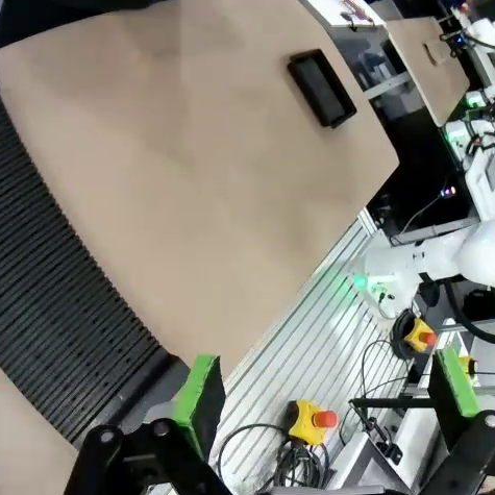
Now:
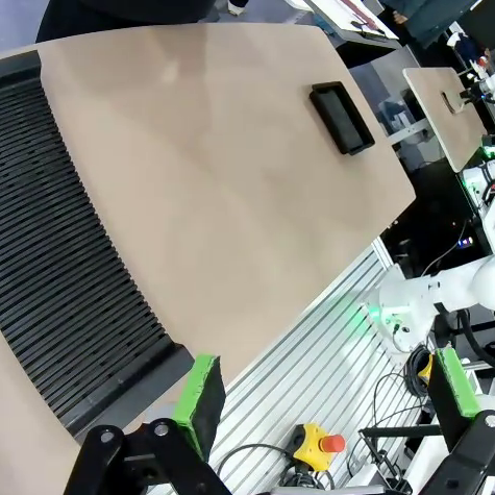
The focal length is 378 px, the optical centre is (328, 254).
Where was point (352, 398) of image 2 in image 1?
[341, 368]
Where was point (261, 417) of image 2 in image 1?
[255, 398]
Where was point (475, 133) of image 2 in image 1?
[457, 84]
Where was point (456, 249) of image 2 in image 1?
[439, 200]
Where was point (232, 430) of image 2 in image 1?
[231, 413]
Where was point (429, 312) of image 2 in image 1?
[414, 280]
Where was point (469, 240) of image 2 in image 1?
[451, 190]
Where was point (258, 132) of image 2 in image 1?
[237, 116]
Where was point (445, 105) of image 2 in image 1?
[427, 57]
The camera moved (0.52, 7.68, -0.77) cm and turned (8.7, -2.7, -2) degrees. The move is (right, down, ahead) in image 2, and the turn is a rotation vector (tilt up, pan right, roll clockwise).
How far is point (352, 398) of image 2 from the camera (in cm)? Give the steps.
Same point in image 1: (341, 368)
Lens distortion: too large to triangulate
Depth ≈ 88.3 cm
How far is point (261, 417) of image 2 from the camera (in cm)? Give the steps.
Same point in image 1: (255, 398)
Lens distortion: too large to triangulate
Depth ≈ 68.4 cm
